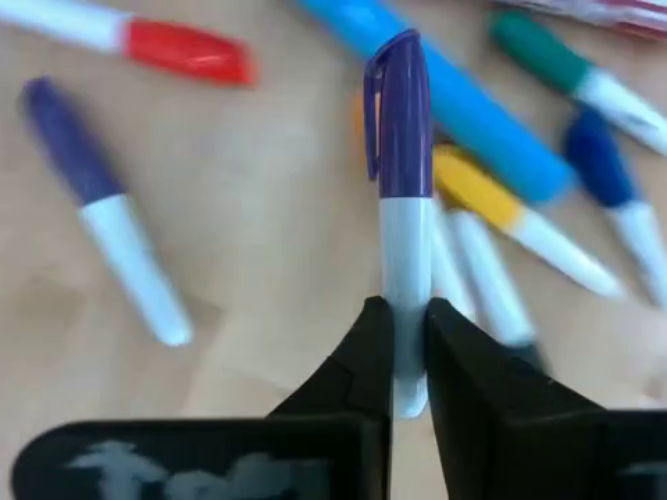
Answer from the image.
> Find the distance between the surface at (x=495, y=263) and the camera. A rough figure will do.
approximately 6 in
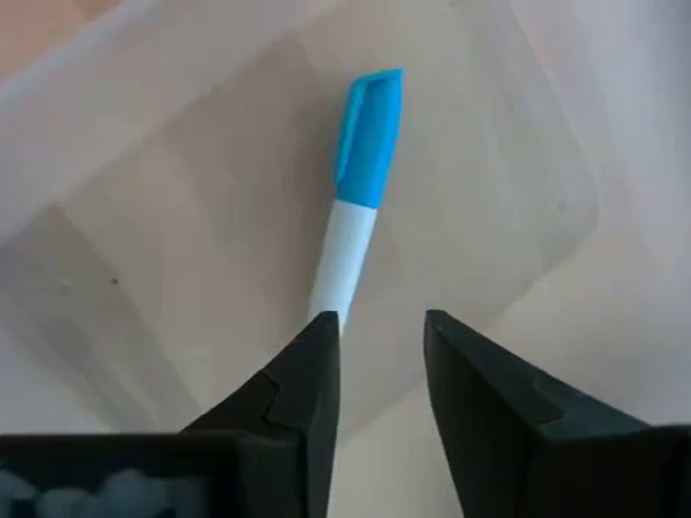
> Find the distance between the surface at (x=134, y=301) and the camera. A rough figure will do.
approximately 5 in
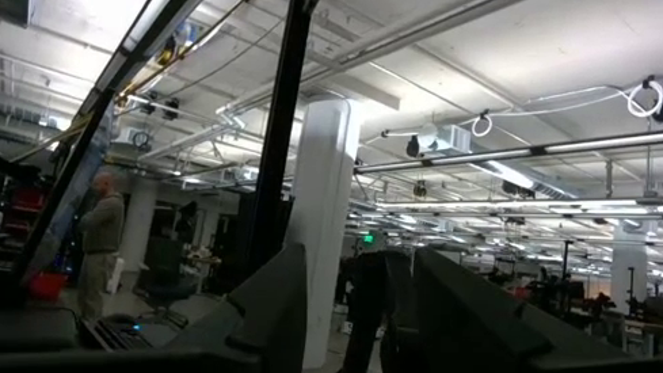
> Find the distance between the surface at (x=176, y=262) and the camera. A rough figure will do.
approximately 176 in
